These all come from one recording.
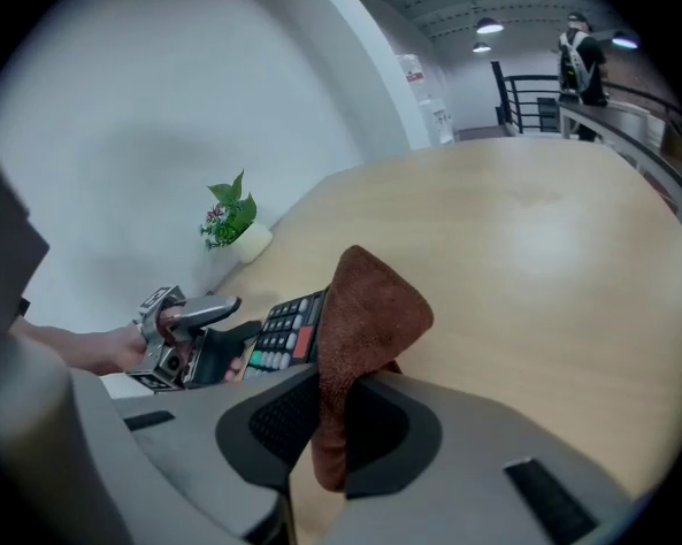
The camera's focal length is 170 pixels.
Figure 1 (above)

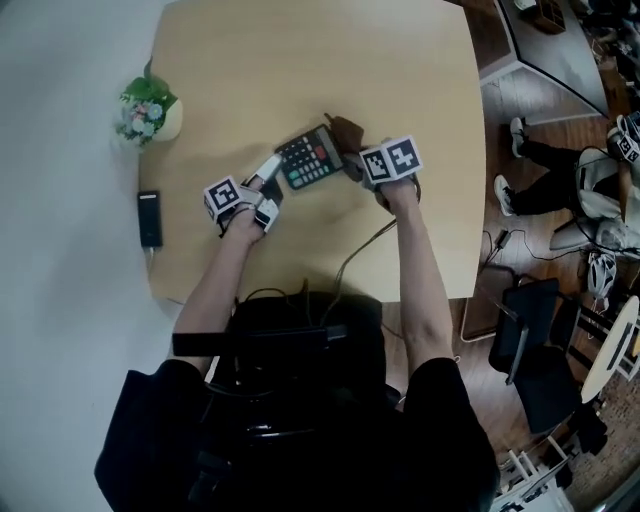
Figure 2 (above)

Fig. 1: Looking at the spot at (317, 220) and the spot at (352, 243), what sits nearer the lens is the spot at (352, 243).
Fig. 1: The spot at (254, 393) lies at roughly six centimetres from the camera.
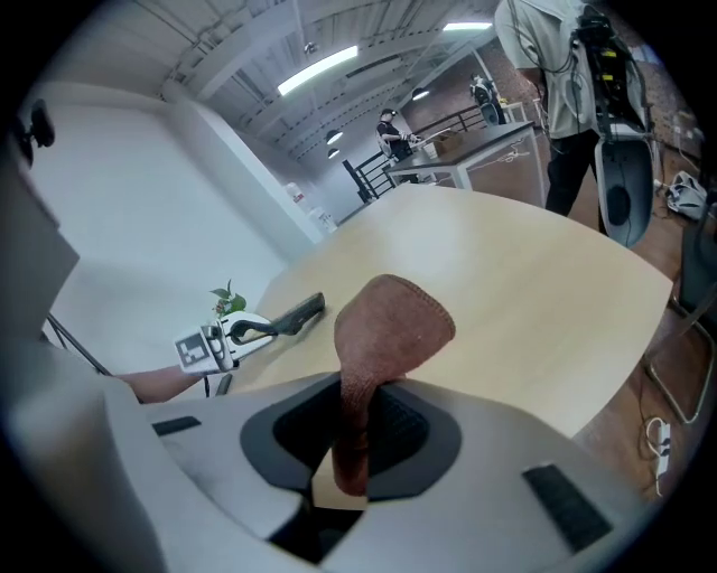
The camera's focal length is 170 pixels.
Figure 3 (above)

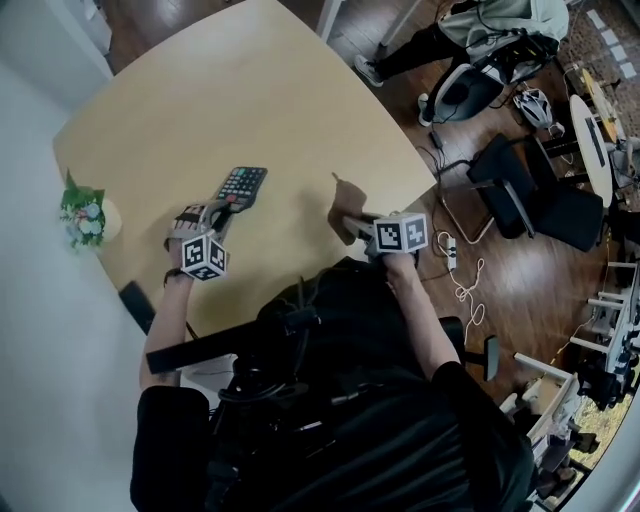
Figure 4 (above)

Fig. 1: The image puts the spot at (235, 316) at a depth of thirty-two centimetres.
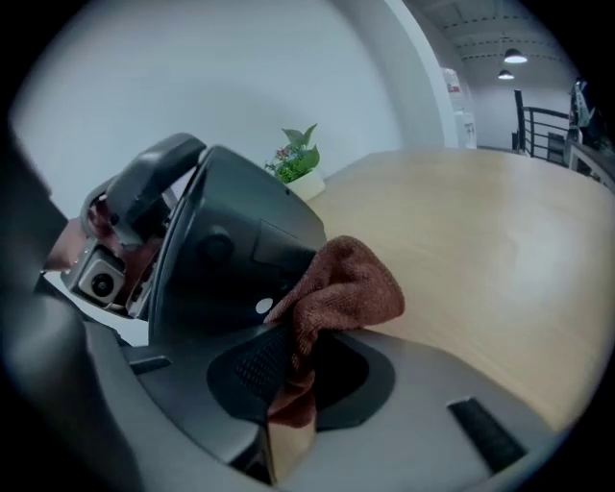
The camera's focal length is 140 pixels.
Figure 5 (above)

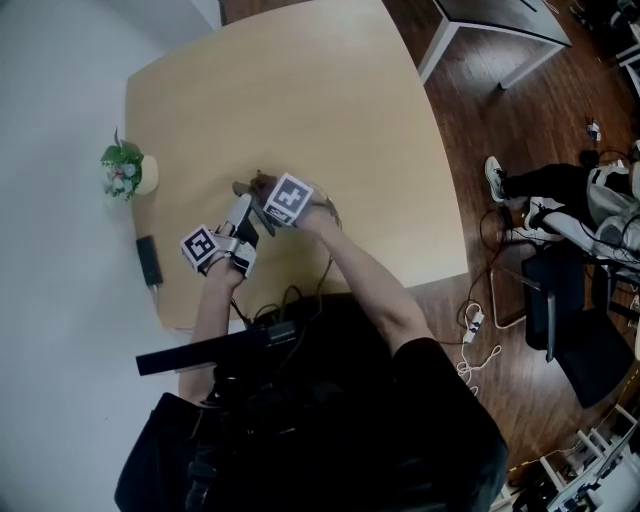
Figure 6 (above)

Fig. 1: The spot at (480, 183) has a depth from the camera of twenty-three centimetres.
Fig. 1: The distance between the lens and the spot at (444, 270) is seventeen centimetres.
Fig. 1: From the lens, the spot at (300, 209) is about fifty-seven centimetres away.
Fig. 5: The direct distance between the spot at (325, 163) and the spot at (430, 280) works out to sixty-four centimetres.
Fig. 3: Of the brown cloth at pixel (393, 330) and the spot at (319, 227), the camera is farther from the spot at (319, 227).
